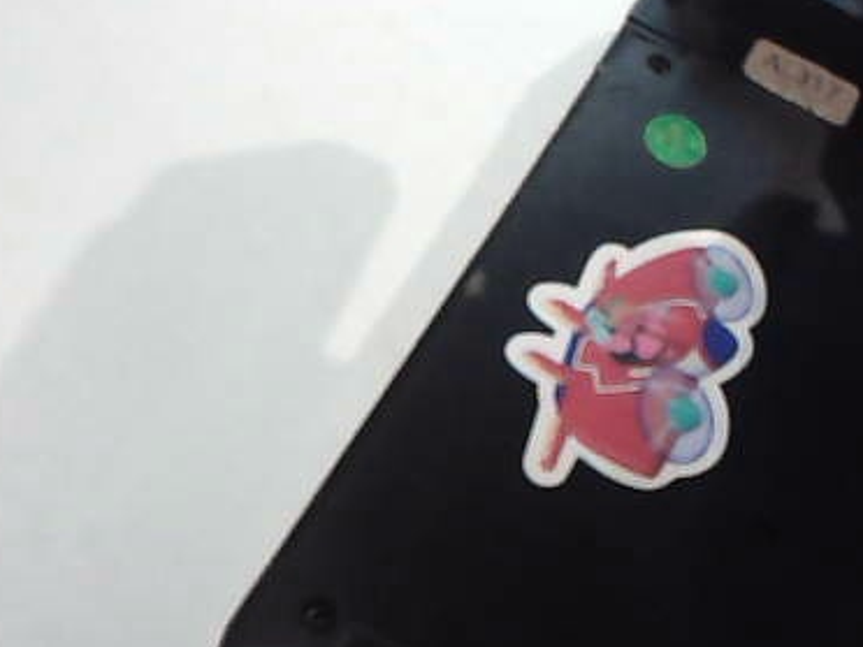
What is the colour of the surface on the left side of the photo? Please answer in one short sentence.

The surface on the left side is white.

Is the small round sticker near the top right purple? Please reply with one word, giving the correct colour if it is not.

Green

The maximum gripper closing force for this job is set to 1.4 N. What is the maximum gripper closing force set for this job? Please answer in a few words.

1.4 N

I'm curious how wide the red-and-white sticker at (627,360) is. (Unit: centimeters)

Probably around 3.6 cm.

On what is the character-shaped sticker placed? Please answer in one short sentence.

The character-shaped sticker is on a dark, glossy object.

